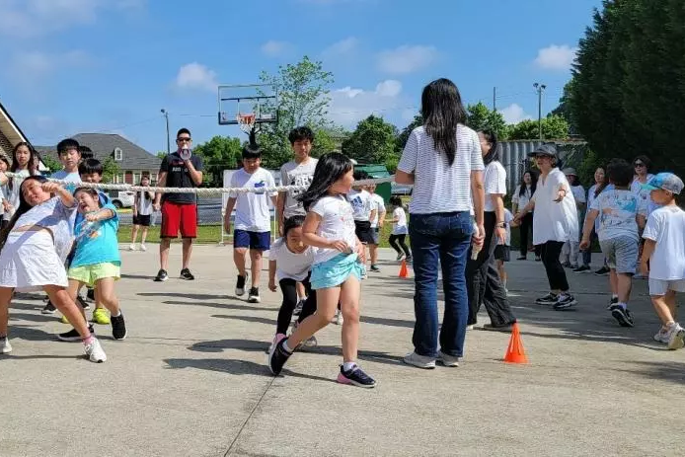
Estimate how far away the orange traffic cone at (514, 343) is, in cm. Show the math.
Edge pixels: (517, 323), (515, 363)
Actual size ≈ 29.5 cm
Apparent size = sqrt((517 - 515)^2 + (363 - 323)^2) = 40 px
Focal length ≈ 730 px
Depth = focal length * actual size / apparent size = 730 * 29.5 / 40 = 538.4 cm
